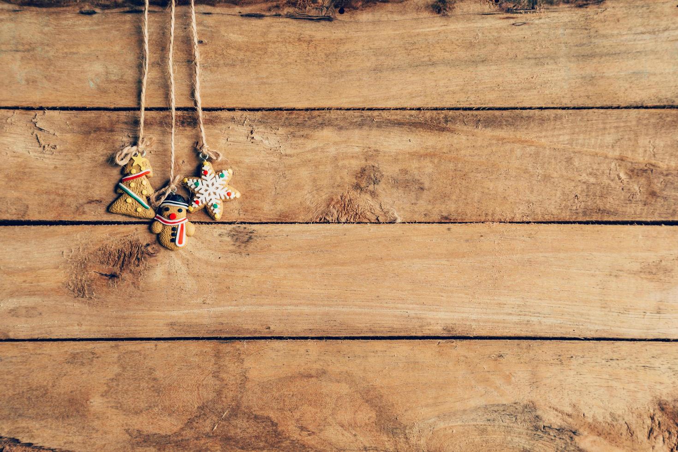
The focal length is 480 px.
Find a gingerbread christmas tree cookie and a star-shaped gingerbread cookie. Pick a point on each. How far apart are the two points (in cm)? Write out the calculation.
Gingerbread christmas tree cookie: at (135, 190), depth ≈ 33.0 cm
Star-shaped gingerbread cookie: at (211, 190), depth ≈ 32.8 cm
Offset across the image ≈ 5.3 cm
Depth offset = 33.0 − 32.8 = 0.2 cm
Distance = √(offset across the image² + depth offset²) = √(5.3² + 0.2²) = 5.3 cm
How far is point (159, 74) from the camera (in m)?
0.34
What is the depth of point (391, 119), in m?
0.34
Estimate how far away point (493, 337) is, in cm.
34.1
